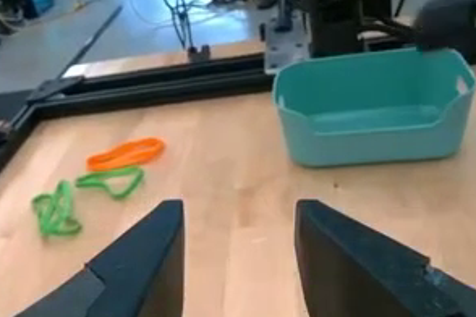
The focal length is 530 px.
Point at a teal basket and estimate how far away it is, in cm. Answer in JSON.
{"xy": [374, 105], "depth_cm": 48.1}
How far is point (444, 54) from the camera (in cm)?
43.7
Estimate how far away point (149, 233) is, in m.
0.087
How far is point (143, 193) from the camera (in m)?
0.463
